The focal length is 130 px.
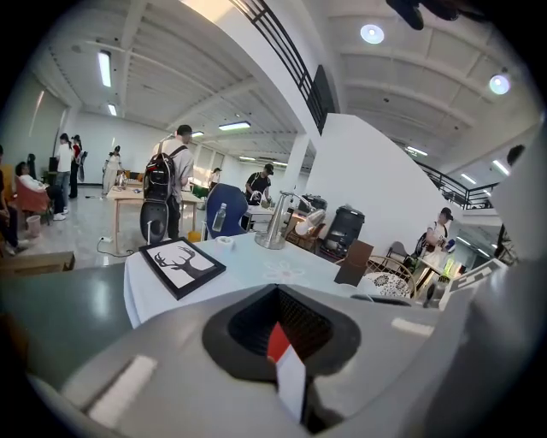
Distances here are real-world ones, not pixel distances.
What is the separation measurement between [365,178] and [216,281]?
126.85 inches

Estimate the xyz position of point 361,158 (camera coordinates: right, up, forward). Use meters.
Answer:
(1.973, 1.388, 2.430)

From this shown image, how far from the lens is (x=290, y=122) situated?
2478mm

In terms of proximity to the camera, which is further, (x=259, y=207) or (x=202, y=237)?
(x=259, y=207)

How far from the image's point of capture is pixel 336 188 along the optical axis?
2.759 m

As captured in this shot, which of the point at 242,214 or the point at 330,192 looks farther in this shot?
the point at 330,192

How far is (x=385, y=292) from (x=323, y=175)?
9.361ft

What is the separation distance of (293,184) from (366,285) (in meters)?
2.398

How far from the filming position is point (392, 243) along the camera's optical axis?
2246mm

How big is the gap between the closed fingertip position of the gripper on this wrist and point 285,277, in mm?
287

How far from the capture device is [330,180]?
2.817m

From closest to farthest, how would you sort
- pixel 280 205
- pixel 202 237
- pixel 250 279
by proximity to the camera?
pixel 250 279
pixel 280 205
pixel 202 237

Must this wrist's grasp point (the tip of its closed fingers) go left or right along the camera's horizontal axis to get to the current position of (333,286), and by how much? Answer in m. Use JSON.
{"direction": "right", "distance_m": 0.188}

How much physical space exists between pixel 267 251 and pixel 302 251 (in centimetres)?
18.4

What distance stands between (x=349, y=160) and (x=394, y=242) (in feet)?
6.957

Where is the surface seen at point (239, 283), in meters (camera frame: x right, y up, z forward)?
(-0.086, -0.157, 0.294)

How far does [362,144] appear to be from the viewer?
2384mm

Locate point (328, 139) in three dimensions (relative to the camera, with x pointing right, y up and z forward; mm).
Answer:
(1352, 2030, 2782)

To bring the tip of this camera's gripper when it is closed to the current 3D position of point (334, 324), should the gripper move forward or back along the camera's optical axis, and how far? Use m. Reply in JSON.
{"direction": "back", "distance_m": 0.060}

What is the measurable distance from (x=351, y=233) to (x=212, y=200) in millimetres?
2294

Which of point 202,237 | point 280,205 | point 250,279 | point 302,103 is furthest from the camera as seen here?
point 302,103

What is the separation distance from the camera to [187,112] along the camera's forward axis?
2.448 m

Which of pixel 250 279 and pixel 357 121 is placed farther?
pixel 357 121

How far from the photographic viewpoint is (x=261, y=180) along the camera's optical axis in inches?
98.00

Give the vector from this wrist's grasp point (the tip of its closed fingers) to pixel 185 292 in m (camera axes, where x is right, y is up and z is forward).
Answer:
(-0.181, -0.088, 0.095)

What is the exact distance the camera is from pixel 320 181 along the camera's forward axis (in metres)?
2.949

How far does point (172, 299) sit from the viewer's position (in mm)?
181
